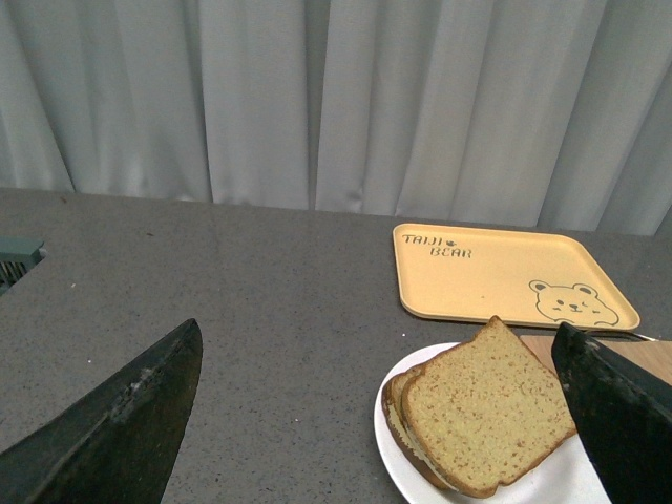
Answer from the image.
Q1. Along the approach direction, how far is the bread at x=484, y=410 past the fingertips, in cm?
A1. 14.8

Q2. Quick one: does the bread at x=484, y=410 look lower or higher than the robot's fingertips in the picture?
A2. lower

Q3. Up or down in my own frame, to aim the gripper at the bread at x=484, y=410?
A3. down

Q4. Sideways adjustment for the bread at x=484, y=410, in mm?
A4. 108 to the right

